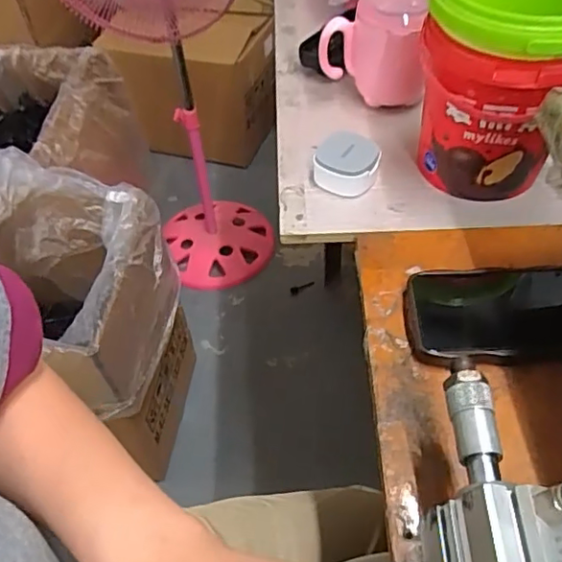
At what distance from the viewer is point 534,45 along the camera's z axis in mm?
401

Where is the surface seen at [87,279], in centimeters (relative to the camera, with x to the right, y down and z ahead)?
(-34.5, 0.5, 101.5)

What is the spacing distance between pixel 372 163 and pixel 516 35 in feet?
0.48

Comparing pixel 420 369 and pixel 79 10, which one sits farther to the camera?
pixel 79 10

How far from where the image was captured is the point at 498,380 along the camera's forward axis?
15.40 inches

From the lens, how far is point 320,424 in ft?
3.81

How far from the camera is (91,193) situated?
912mm

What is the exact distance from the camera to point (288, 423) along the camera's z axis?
117.7 cm

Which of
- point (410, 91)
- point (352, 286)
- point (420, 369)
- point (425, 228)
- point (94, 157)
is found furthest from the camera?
point (352, 286)

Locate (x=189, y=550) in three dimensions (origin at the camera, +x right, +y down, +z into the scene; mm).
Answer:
(-36, 106, 208)

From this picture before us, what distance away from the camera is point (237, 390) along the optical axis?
1239 millimetres

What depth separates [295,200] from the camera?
52.2 centimetres

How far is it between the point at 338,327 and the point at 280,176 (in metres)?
0.76

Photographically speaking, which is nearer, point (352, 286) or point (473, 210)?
point (473, 210)

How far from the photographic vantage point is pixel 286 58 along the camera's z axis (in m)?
0.69

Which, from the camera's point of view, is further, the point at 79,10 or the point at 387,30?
the point at 79,10

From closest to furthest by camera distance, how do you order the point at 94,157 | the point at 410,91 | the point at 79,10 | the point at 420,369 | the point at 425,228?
the point at 420,369 → the point at 425,228 → the point at 410,91 → the point at 79,10 → the point at 94,157

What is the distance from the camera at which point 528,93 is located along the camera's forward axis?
1.407 feet

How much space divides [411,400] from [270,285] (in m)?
1.04

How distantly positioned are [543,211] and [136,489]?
41.7 centimetres

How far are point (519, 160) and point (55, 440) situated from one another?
0.41m

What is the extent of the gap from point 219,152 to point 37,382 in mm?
1491

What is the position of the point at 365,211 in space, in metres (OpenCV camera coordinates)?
(0.074, -0.056, 0.516)
